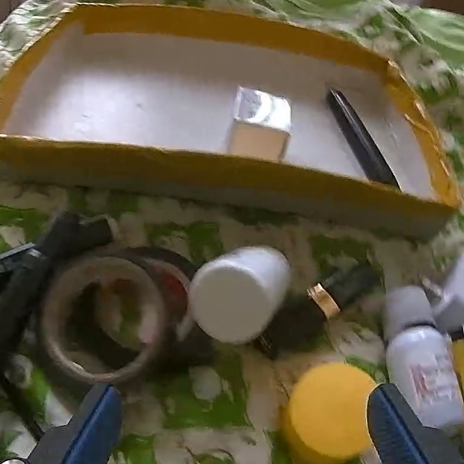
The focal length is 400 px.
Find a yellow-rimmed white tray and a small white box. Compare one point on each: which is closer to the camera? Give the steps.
Yellow-rimmed white tray: pixel (186, 174), depth ≈ 19.8 cm
Small white box: pixel (261, 128), depth ≈ 22.1 cm
Comparison: 19.8 < 22.1
Closer: yellow-rimmed white tray
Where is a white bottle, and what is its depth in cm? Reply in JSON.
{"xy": [241, 291], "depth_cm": 15.5}
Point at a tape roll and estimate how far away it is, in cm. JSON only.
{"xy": [105, 317], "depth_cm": 17.5}
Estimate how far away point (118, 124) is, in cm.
24.6
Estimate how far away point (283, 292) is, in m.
0.18
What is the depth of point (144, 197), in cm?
21.6
